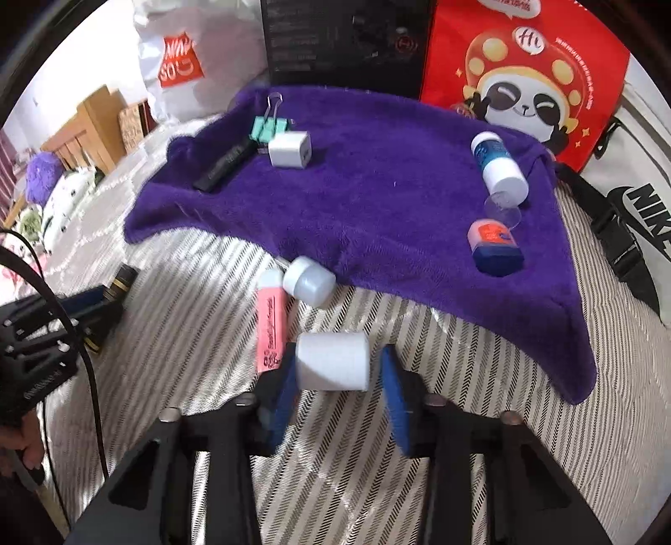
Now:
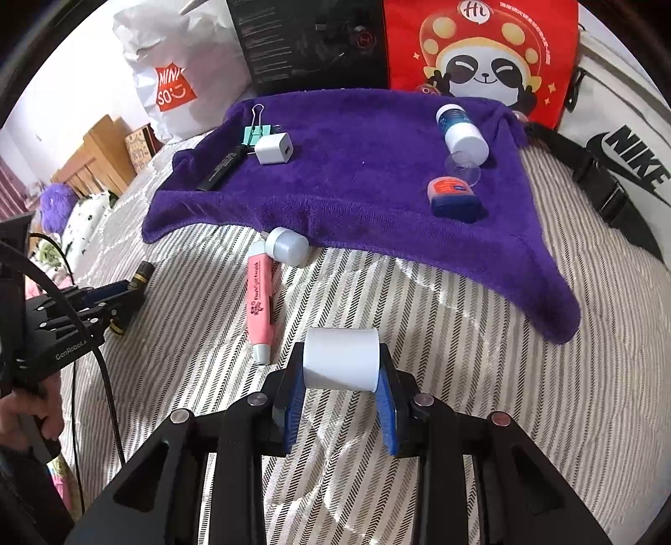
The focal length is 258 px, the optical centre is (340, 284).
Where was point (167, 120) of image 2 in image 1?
[167, 98]
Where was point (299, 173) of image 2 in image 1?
[320, 185]
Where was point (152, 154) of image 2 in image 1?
[145, 134]
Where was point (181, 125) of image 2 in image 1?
[181, 106]
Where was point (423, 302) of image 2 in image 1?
[460, 358]
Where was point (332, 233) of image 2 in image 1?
[366, 273]
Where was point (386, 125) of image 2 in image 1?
[417, 142]
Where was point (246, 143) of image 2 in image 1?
[255, 137]
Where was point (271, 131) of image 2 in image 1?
[287, 128]
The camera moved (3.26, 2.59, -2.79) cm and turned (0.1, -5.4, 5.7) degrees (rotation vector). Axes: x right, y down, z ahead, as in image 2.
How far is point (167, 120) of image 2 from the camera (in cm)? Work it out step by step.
In image 1: (167, 98)
Lens distortion: too large to triangulate
Estimated depth ≈ 29.5 cm
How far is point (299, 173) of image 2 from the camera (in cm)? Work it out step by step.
In image 1: (320, 185)
Lens distortion: too large to triangulate
Estimated depth ≈ 22.1 cm
